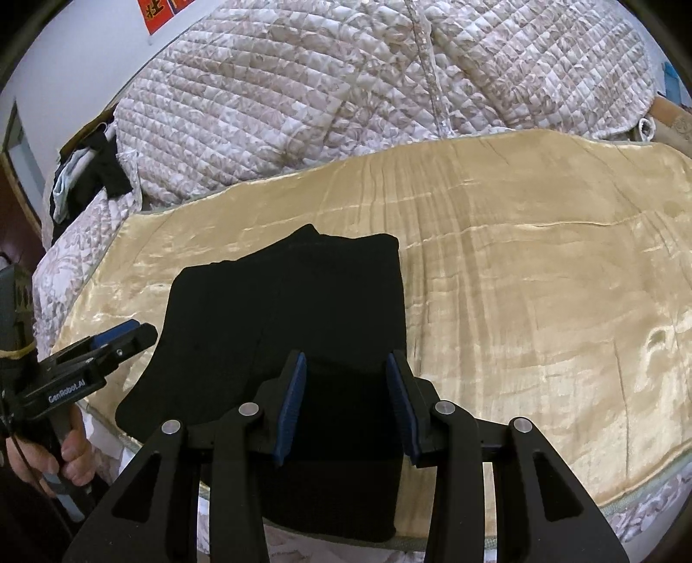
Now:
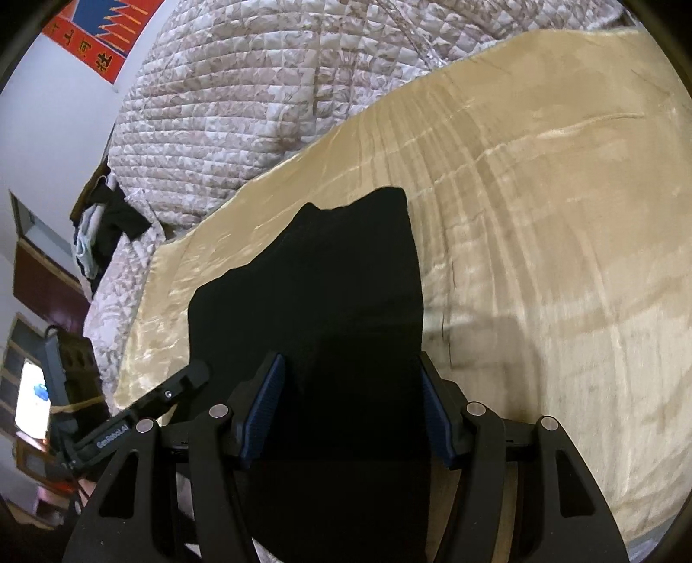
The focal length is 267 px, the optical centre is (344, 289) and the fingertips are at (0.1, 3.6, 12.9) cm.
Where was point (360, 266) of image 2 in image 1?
[354, 290]
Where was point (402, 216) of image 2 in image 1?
[395, 261]
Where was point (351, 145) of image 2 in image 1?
[355, 183]
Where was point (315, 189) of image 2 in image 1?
[313, 212]
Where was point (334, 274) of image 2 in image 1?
[330, 290]
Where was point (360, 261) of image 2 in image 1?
[354, 285]
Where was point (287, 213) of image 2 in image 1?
[283, 226]
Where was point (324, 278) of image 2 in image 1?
[321, 291]
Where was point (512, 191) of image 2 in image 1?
[484, 263]
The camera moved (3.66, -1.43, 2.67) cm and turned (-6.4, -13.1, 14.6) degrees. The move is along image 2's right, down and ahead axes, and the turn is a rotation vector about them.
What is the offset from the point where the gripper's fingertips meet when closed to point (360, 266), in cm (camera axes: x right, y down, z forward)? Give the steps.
Same point in image 1: (354, 290)
Lens distortion: small
Without the rotation = (354, 290) rotated by (6.4, 13.1, -14.6) degrees = (412, 249)
Shift in x = 412 - 360 = 52 px
Pixels from centre = 412 - 344 = 68 px
Depth = (focal length * move right - pixels from centre * move ahead) / shift = (267 * 3.66 - 68 * 2.67) / 52 = (977.22 - 181.56) / 52 = 795.66 / 52 = 15.3 cm
Right of the camera = (x - centre x) * depth / focal length = (360 - 344) * 15.3 / 267 = 0.9 cm
Down from the camera = (y - centre y) * depth / focal length = (266 - 289) * 15.3 / 267 = -1.3 cm
From the fingertips = (right, down, depth) - fingertips = (0.9, -1.3, 15.3) - (0.1, 3.6, 12.9) = (0.8, -4.9, 2.4) cm
Would closing now pinch that exact spot? no
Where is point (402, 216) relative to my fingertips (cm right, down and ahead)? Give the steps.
Same point in image 1: (395, 261)
Lens distortion: small
Without the rotation = (395, 261) rotated by (6.4, 13.1, -14.6) degrees = (450, 206)
Shift in x = 450 - 402 = 48 px
Pixels from centre = 450 - 344 = 106 px
Depth = (focal length * move right - pixels from centre * move ahead) / shift = (267 * 3.66 - 106 * 2.67) / 48 = (977.22 - 283.02) / 48 = 694.2 / 48 = 14.5 cm
Right of the camera: about 3.3 cm
Down from the camera: about -4.2 cm
From the fingertips = (right, down, depth) - fingertips = (3.3, -4.2, 14.5) - (0.1, 3.6, 12.9) = (3.2, -7.8, 1.6) cm
Would closing now pinch that exact spot? no
